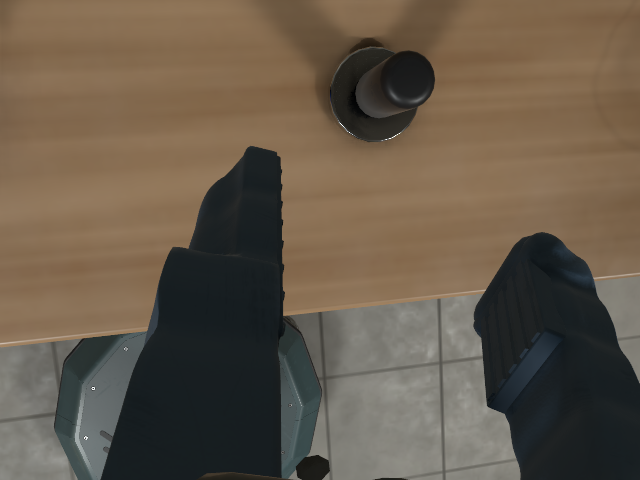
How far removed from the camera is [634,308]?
4.594 ft

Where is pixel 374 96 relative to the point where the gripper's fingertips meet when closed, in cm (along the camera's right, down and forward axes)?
(4.1, -5.8, 10.1)

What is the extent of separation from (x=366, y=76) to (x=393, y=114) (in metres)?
0.02

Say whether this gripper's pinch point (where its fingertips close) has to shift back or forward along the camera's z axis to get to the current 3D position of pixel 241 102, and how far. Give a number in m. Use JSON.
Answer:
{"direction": "forward", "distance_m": 0.135}

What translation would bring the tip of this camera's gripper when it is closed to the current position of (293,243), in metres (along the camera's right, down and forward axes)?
(-0.001, 0.013, 0.151)

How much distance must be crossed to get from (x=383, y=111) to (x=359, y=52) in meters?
0.05

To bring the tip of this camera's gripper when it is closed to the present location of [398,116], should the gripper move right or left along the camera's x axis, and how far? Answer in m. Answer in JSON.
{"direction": "right", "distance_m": 0.058}

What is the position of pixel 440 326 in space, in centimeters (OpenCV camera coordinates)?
(30.1, 21.6, 131.0)

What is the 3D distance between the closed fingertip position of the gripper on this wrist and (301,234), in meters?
0.15

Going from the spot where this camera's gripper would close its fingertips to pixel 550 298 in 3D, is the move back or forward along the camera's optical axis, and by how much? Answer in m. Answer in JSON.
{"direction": "back", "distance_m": 0.023}

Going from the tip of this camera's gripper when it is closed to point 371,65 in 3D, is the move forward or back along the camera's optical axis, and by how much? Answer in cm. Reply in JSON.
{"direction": "forward", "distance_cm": 13.7}

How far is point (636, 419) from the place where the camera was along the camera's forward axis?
97 mm

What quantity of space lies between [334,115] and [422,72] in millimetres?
66

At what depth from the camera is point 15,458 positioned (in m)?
1.18

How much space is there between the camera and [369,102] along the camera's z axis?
0.26m

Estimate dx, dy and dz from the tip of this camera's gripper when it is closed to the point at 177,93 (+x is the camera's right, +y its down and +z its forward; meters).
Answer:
(-0.061, -0.067, 0.129)

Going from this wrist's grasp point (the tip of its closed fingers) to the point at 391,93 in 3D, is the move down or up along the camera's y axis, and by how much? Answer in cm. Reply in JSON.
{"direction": "up", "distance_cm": 5.5}

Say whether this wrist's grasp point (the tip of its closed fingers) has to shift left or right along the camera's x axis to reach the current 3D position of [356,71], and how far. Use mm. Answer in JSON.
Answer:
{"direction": "right", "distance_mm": 34}

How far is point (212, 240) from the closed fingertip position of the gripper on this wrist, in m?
0.04

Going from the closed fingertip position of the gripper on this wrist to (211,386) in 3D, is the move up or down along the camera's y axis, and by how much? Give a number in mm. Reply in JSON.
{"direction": "down", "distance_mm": 30}
